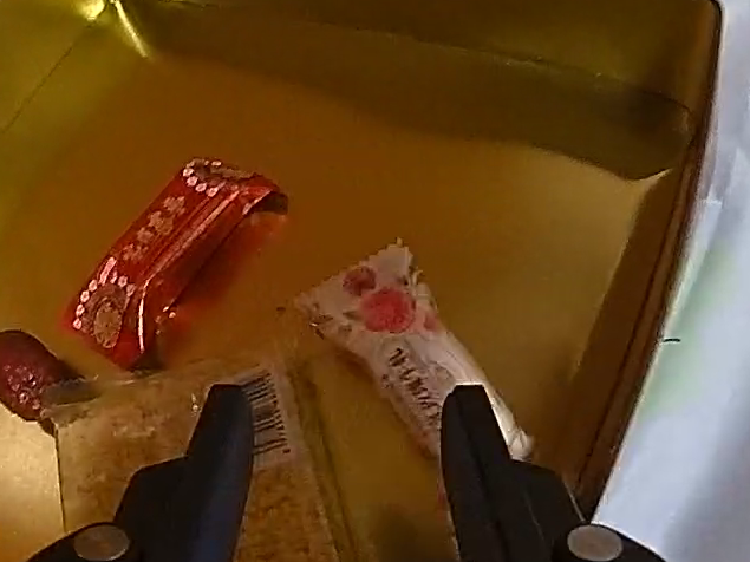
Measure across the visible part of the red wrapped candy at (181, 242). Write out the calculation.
Physical size ≈ 7.5 cm
Edges: (91, 341), (248, 171)
Size in the image = √((248 - 91)² + (341 - 171)²) = 231 px
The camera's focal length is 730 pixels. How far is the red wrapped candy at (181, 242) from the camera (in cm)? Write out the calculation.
Depth = focal length · physical size / size in the image = 730 · 7.5 / 231 = 23.7 cm
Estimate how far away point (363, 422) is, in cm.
17.6
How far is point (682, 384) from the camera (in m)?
0.176
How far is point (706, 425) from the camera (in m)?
0.168
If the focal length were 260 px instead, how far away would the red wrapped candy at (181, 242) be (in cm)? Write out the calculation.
Depth = focal length · physical size / size in the image = 260 · 7.5 / 231 = 8.4 cm
